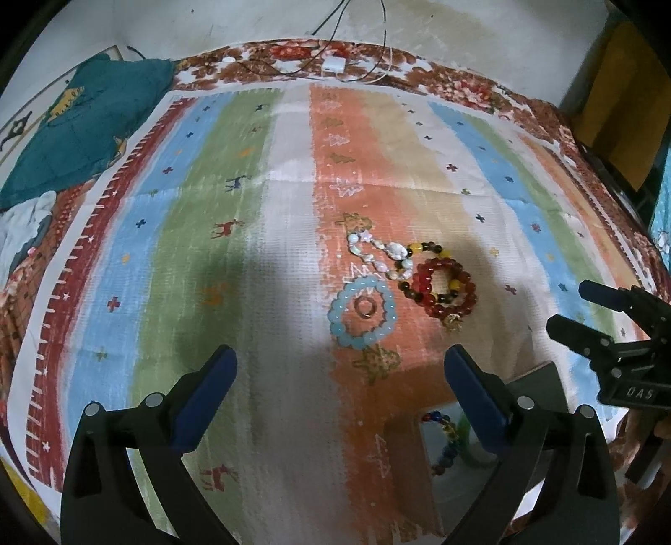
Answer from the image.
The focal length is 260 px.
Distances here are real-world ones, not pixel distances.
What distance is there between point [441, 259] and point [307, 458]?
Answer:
Around 237 millimeters.
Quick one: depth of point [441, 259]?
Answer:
Around 271 millimeters.
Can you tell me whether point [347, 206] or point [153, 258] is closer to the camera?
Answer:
Point [153, 258].
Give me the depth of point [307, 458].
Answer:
Around 159 millimeters.
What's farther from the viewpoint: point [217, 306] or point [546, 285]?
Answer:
Point [546, 285].
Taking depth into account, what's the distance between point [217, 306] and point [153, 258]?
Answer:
Around 107 millimeters.
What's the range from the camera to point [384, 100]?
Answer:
Around 515 millimeters.
